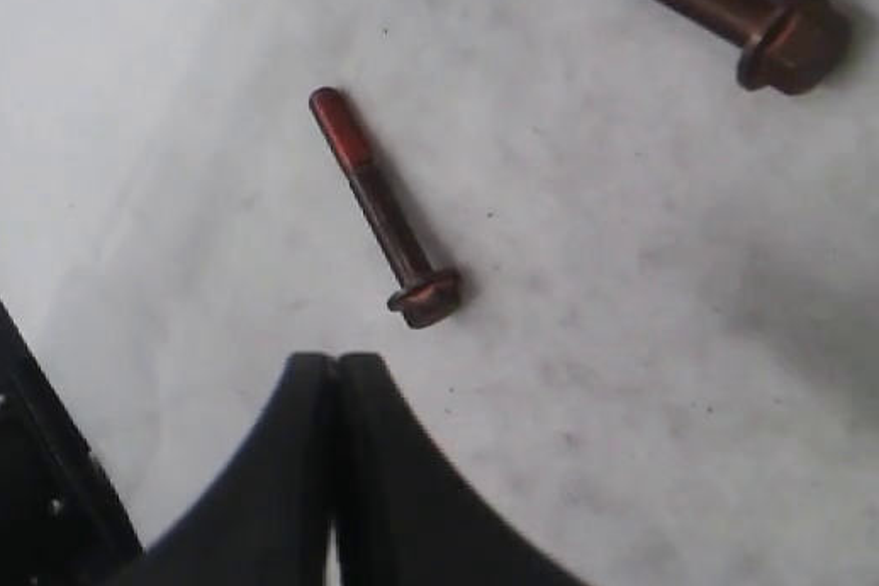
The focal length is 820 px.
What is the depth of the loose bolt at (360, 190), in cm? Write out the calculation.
Real size ~ 6.9 cm
Endpoints: (314, 118), (442, 318)
Apparent size = sqrt((442 - 314)**2 + (318 - 118)**2) = 237 px
Depth = focal length * real size / apparent size = 820 * 6.9 / 237 = 23.9 cm
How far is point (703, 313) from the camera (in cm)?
17.4
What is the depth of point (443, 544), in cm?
7.1
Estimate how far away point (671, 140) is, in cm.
17.3
